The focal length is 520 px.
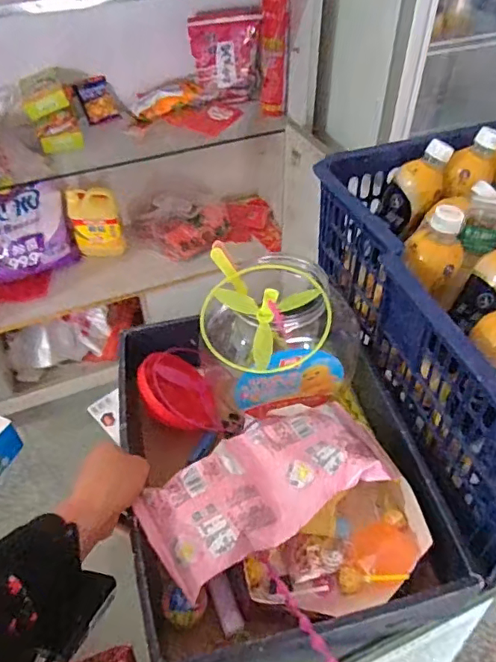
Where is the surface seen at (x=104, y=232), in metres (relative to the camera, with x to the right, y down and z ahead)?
(-0.411, -0.281, 1.499)

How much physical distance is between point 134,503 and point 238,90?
1.220 metres

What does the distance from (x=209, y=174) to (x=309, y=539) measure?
1.265 m

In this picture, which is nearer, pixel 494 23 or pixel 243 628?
pixel 243 628

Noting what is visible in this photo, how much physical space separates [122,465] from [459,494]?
340 mm

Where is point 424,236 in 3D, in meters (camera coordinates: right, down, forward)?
(0.186, -0.099, 0.552)

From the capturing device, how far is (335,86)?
125.6 centimetres

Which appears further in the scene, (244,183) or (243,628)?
(244,183)

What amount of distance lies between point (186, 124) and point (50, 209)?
0.440m

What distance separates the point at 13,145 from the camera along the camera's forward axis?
1315 mm

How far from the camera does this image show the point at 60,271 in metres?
1.526

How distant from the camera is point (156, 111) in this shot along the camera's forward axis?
1351 mm

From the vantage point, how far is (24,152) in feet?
4.363

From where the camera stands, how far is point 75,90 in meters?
1.311

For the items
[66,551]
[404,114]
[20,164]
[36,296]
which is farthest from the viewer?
[36,296]

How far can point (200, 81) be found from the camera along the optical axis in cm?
136.5

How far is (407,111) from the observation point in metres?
1.073

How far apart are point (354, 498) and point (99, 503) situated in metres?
0.266

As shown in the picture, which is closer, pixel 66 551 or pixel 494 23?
pixel 66 551

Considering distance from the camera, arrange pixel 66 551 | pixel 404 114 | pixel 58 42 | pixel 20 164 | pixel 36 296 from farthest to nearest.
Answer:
pixel 36 296, pixel 58 42, pixel 20 164, pixel 404 114, pixel 66 551

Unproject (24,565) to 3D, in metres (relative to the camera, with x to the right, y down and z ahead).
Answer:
(-0.161, 0.169, 0.377)

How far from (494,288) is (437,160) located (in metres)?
0.194

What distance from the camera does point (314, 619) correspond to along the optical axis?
0.436 metres
